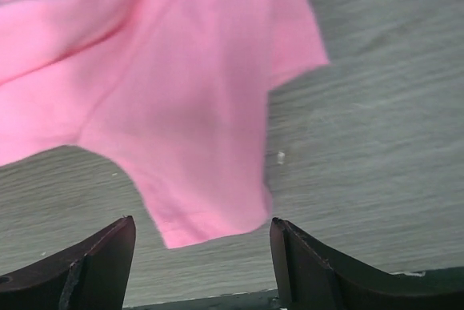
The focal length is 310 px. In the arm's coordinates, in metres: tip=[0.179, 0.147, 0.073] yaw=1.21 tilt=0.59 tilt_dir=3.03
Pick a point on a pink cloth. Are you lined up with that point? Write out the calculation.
Pink cloth: pixel (93, 54)
Going straight down, the gripper lands at: (219, 192)
Error right in the picture ≈ -0.063 m
Error up in the picture ≈ 0.082 m
Picture right, in the arm's axes = (cos(yaw), sin(yaw)) = (cos(1.21), sin(1.21)) = (0.353, 0.936)
Picture up, in the arm's axes = (-sin(yaw), cos(yaw)) = (-0.936, 0.353)
Move = error right × picture right + error up × picture up = -0.063 × (0.353, 0.936) + 0.082 × (-0.936, 0.353) = (-0.099, -0.030) m
Target = tip + move = (0.179, 0.147) + (-0.099, -0.030) = (0.080, 0.117) m
Distance to move = √((-0.099)² + (-0.030)²) = 0.103 m
Lined up (within 0.02 m)? 0.103 ≥ 0.02, so no
